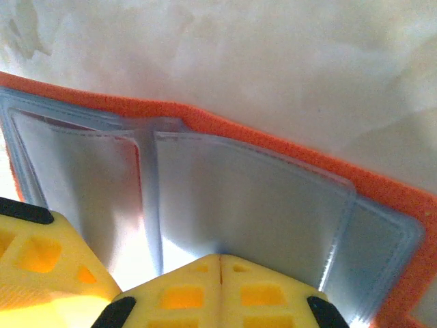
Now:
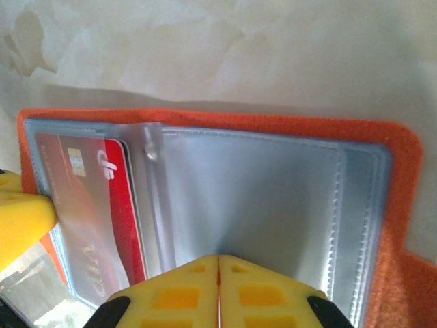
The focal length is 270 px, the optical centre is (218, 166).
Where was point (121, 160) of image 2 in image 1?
moved
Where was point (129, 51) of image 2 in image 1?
[105, 34]
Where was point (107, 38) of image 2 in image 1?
[87, 21]
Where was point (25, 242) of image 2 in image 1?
moved
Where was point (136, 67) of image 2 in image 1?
[112, 49]
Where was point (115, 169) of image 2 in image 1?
moved
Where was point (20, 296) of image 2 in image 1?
hidden
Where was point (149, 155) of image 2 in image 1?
moved
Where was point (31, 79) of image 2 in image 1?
[32, 62]
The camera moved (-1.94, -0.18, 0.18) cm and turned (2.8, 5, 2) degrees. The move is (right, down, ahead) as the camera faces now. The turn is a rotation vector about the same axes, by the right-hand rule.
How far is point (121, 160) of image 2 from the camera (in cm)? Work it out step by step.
Same point in image 1: it moved, so can't triangulate
Estimated depth: about 9.0 cm
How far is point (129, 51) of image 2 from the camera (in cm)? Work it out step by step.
Same point in image 1: (105, 34)
Lens distortion: small
With the camera's turn undone = (105, 34) rotated by (-2.8, -5, -2) degrees = (75, 49)
Disparity in x = 75 - 129 = -54 px
Pixels from centre = 75 - 218 = -143 px
Depth = (focal length * move right - pixels from centre * move ahead) / disparity = (270 * (-1.94) - (-143) * 0.18) / (-54) = (-523.8 - (-25.74)) / (-54) = -498.06 / (-54) = 9.2 cm
